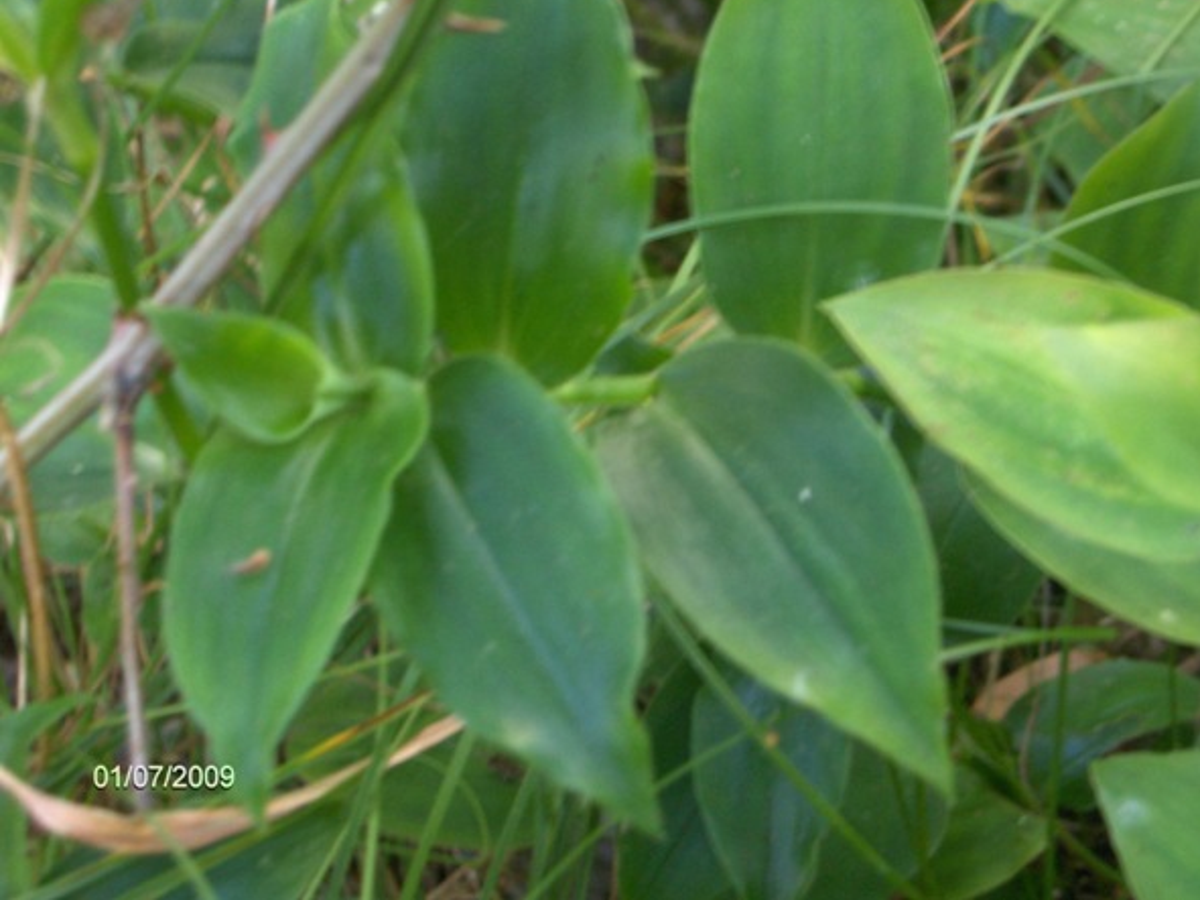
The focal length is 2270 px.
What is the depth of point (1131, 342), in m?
0.17
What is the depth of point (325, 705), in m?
0.25
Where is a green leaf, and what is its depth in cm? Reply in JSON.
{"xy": [819, 122], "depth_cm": 22.5}
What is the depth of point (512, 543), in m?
0.19
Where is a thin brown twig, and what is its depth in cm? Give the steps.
Pixel: (130, 569)
Endpoints: (122, 366), (139, 809)
Apparent span = √((139 - 122)² + (809 - 366)²) = 443 px
Real span ≈ 3.9 cm
Distance from the camera = focal length · real span / apparent span = 2270 · 3.9 / 443 = 20.0 cm
